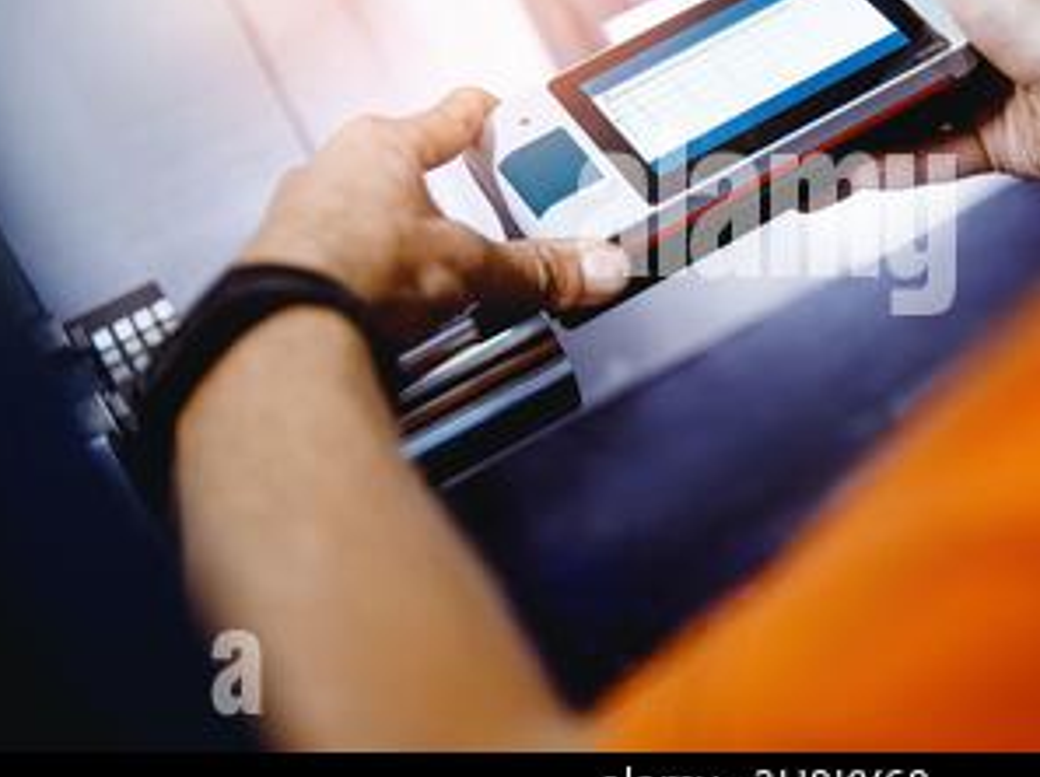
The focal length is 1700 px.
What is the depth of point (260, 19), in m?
0.714
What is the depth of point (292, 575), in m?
0.421
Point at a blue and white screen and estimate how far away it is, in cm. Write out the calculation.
Pixel: (744, 68)
Edges: (614, 124), (877, 8)
Apparent size = √((877 − 614)² + (124 − 8)²) = 287 px
Physical size ≈ 10.0 cm
Depth = focal length × physical size ÷ apparent size = 1700 × 10.0 ÷ 287 = 59.2 cm
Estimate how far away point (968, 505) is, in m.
0.350
